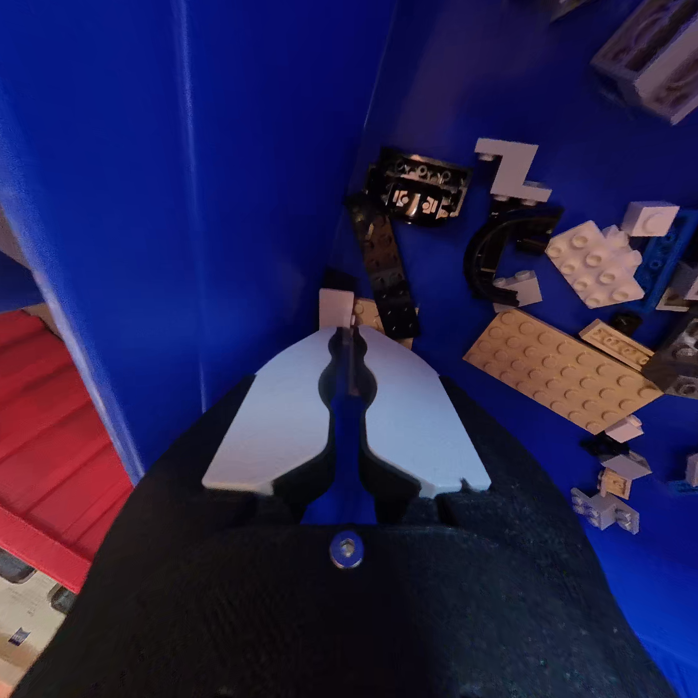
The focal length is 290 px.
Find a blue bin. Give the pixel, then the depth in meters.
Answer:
(181, 189), 0.055 meters

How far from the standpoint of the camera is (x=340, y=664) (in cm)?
3.9

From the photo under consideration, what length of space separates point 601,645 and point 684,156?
0.119 metres

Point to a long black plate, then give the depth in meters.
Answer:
(387, 275), 0.126 meters

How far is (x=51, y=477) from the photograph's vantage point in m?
0.181

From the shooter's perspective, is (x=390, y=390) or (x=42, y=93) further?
(x=390, y=390)

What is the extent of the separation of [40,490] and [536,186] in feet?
0.944

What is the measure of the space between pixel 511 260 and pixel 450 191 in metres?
0.037

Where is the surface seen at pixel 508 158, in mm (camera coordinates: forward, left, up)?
(83, -45, 54)

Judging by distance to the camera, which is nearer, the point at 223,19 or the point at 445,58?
the point at 223,19

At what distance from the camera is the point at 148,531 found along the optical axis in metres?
0.056

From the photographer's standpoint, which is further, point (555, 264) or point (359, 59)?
point (555, 264)

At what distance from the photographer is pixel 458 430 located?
0.253ft

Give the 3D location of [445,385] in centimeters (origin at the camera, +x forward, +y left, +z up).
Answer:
(9.2, -3.0, -1.2)

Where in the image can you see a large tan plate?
(559,368)

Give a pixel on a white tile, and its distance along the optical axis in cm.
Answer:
(335, 307), 14.1 cm

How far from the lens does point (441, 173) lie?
9.9 cm

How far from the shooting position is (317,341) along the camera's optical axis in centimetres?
11.3

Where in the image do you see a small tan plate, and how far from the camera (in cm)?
(368, 315), 14.2 cm

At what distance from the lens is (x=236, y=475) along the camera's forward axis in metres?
0.065

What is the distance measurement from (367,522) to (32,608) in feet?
2.883

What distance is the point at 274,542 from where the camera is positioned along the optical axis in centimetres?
5.1
